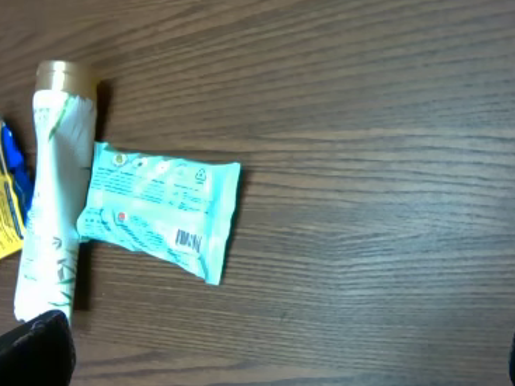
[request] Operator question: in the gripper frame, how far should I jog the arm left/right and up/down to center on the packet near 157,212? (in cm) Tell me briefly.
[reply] Move 9.8 centimeters to the left and 9.6 centimeters down.
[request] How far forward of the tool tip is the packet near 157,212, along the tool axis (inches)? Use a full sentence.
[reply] The approach-axis offset between the TCP and the packet near 157,212 is 8.6 inches.
